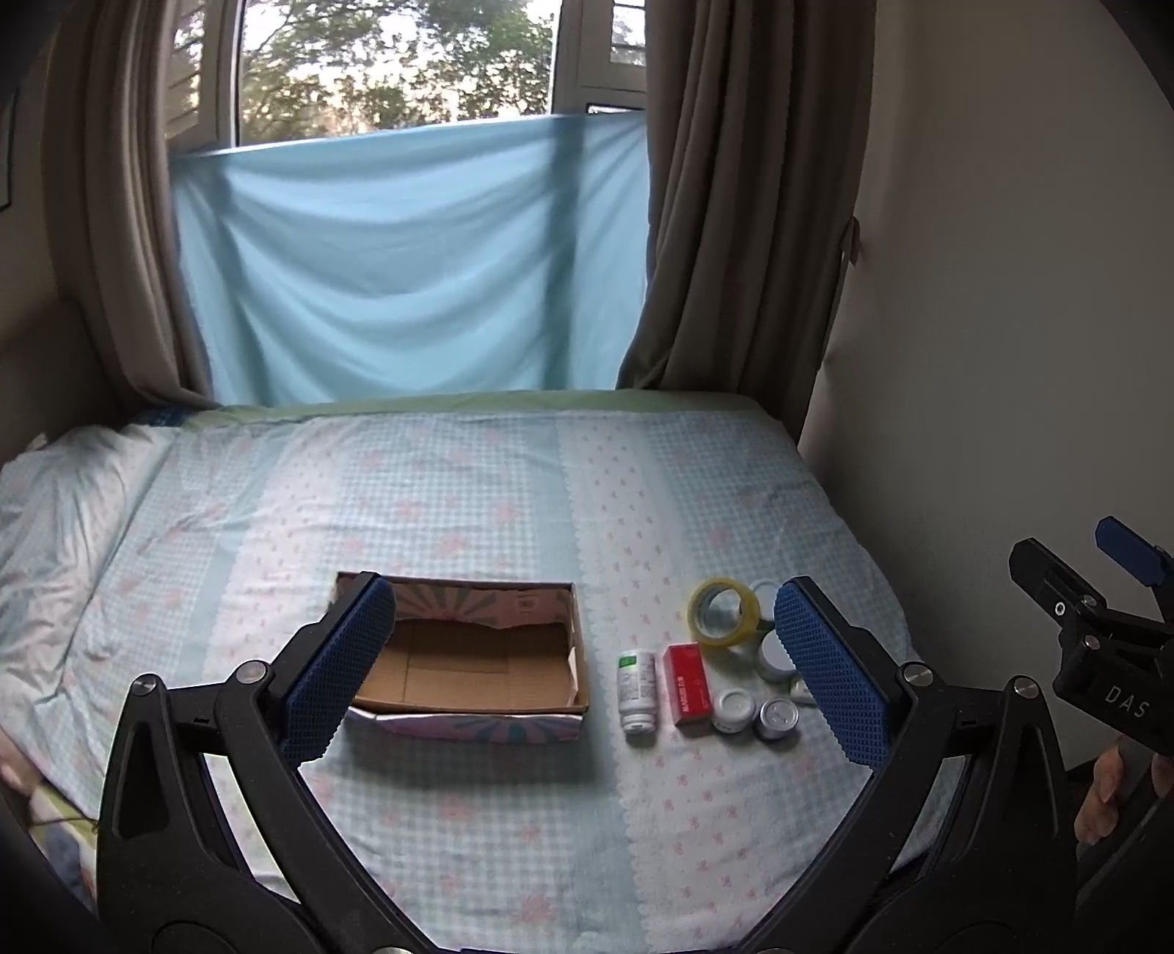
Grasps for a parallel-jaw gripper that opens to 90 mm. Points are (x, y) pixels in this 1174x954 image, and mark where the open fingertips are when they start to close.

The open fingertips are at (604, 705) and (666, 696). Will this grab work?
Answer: Yes

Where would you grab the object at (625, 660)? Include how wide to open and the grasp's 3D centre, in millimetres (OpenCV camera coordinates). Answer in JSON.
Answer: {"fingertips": [[610, 694], [660, 694]], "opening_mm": 66, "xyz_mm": [62, 312, 510]}

